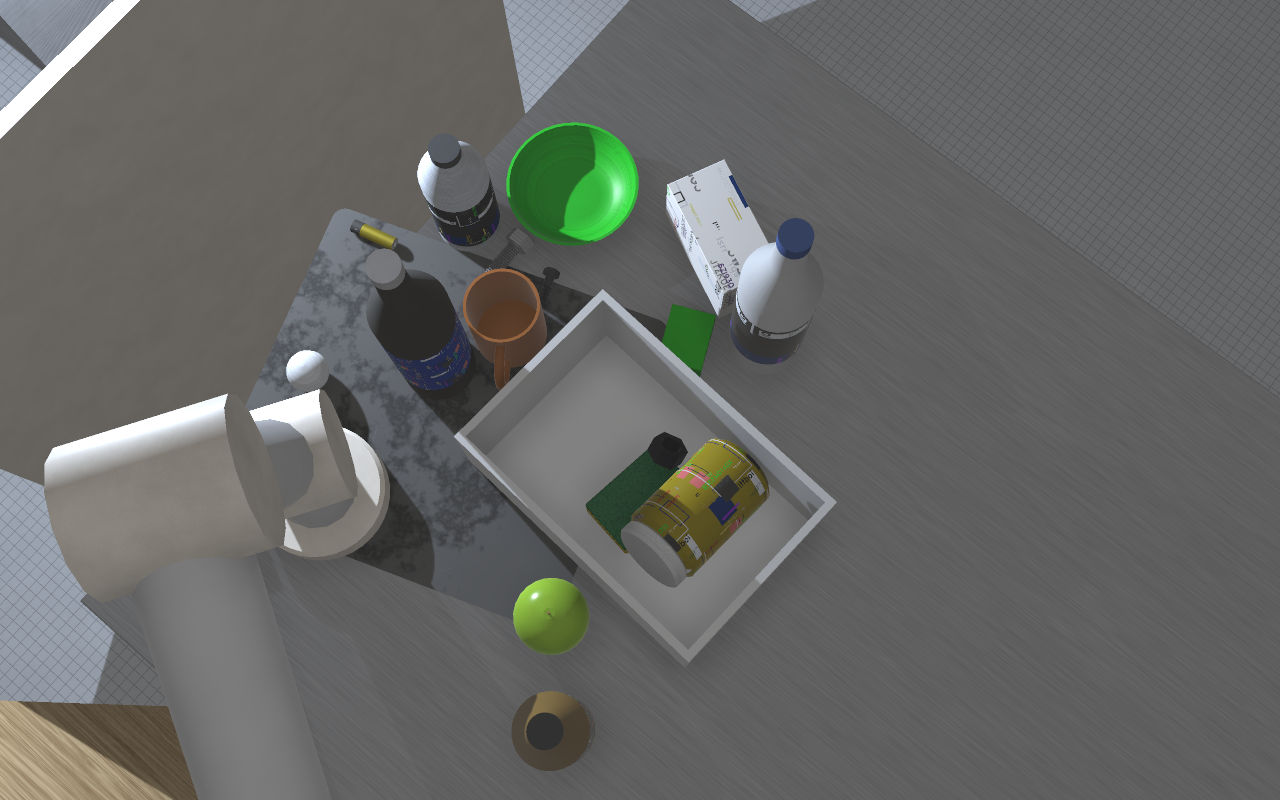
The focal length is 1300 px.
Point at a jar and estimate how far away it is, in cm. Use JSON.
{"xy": [695, 512], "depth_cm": 120.1}
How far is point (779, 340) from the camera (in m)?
1.232
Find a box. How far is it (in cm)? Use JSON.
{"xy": [714, 230], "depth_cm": 130.7}
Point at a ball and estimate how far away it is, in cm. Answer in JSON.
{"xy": [307, 371], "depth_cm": 131.3}
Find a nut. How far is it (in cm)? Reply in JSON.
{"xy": [667, 450], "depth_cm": 127.1}
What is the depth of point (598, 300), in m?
1.248
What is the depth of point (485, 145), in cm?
226.2
